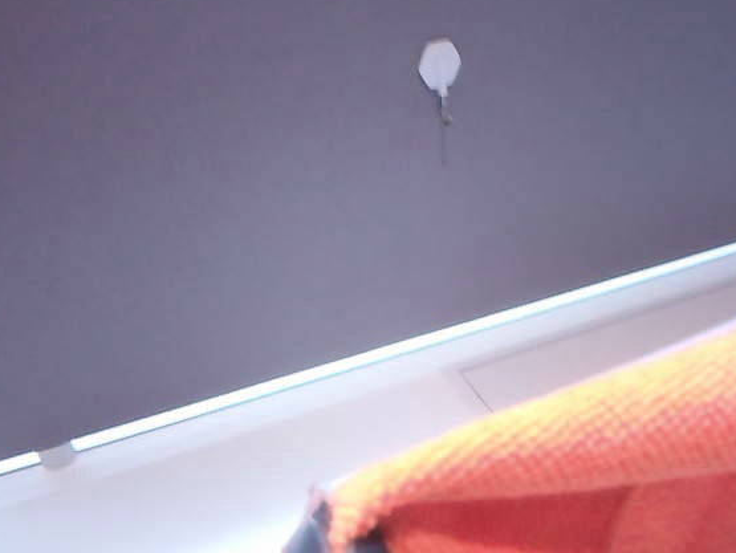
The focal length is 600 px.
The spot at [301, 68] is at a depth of 379 mm.
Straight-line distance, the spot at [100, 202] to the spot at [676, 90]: 454 mm.
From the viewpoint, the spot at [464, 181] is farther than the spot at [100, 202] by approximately 91 mm.
